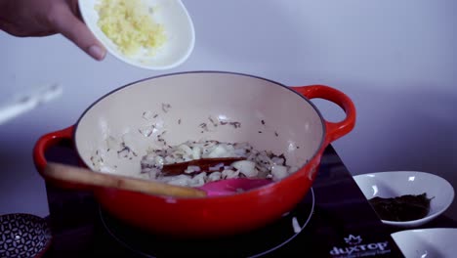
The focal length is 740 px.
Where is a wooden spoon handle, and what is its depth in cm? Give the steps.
Location: (115, 182)
Opposite edges: (43, 172), (205, 195)
Size in pixels = √((205 - 43)² + (195 - 172)²) = 164 px
True size ≈ 14.0 cm
Depth = focal length · true size / size in pixels = 740 · 14.0 / 164 = 63.2 cm
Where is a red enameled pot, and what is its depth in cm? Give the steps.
Location: (183, 121)
Opposite edges: (36, 156), (353, 127)
Size in pixels = √((353 - 36)² + (156 - 127)²) = 318 px
True size ≈ 35.0 cm
Depth = focal length · true size / size in pixels = 740 · 35.0 / 318 = 81.4 cm
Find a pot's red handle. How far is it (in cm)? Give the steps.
Location: (339, 101)
Opposite edges: (314, 85), (350, 131)
Size in pixels = √((350 - 314)² + (131 - 85)²) = 58 px
True size ≈ 6.0 cm
Depth = focal length · true size / size in pixels = 740 · 6.0 / 58 = 76.6 cm
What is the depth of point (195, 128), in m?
0.864
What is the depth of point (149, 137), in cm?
85.0
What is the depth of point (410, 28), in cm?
98.8
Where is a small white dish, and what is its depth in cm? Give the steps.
Location: (408, 188)
Opposite edges: (353, 178), (453, 198)
Size in pixels = √((453 - 353)² + (198 - 178)²) = 102 px
True size ≈ 12.5 cm
Depth = focal length · true size / size in pixels = 740 · 12.5 / 102 = 90.7 cm
